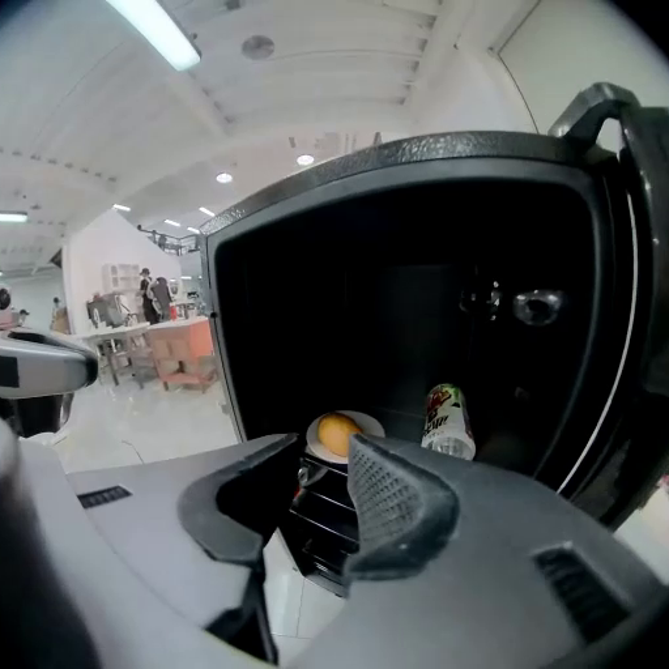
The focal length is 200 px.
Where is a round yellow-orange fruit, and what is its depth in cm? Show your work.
Location: (336, 429)
Opposite edges: (327, 448), (346, 416)
Span in the image = √((346 − 327)² + (448 − 416)²) = 37 px
Actual span ≈ 6.6 cm
Depth = focal length × actual span ÷ span in the image = 200 × 6.6 ÷ 37 = 35.7 cm
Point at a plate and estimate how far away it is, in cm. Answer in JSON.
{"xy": [369, 424], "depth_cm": 40.7}
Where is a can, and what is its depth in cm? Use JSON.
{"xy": [447, 433], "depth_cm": 26.2}
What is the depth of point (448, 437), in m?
0.257
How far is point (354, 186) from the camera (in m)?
0.121
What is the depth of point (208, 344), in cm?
215.8
